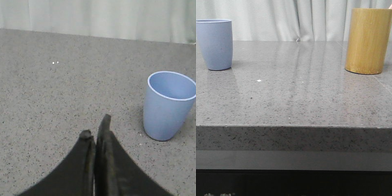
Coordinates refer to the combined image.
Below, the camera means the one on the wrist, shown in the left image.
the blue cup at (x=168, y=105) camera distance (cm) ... 35.6
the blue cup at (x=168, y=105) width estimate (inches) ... 2.8
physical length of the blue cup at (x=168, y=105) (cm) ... 11.9
